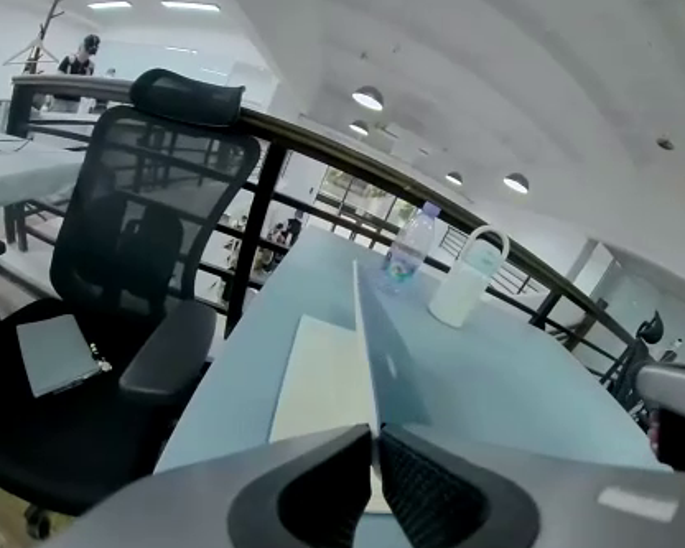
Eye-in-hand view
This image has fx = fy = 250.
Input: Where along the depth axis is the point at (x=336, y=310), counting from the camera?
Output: About 35.5 cm.
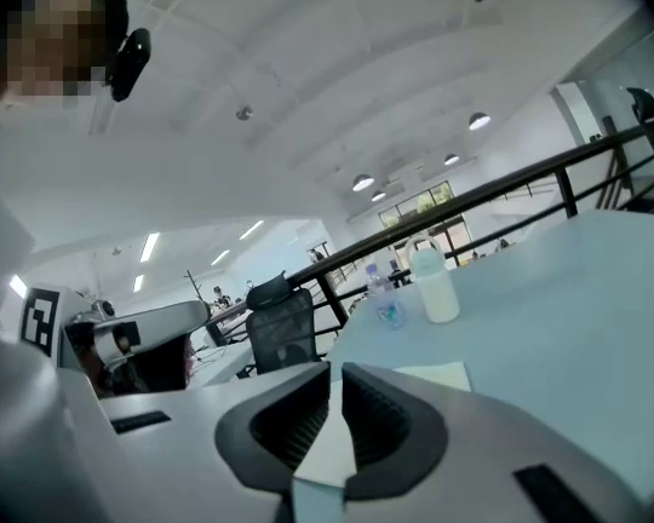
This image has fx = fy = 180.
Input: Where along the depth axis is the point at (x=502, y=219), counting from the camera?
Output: About 422.0 cm.
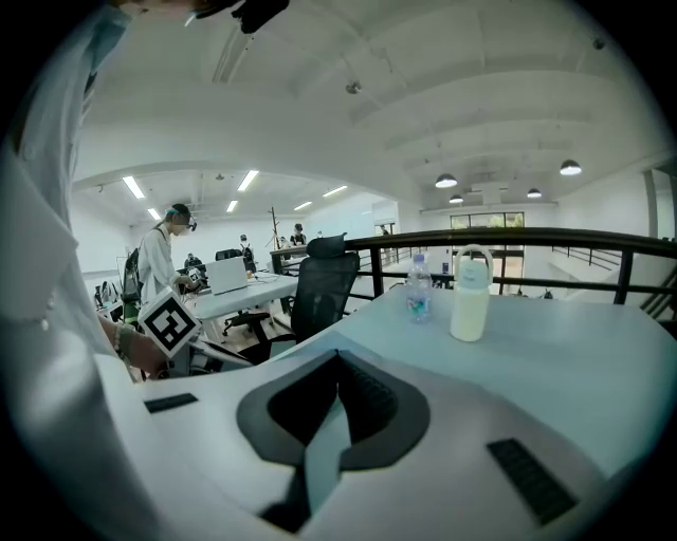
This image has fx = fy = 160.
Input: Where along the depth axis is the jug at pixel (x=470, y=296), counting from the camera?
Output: About 28.0 cm.
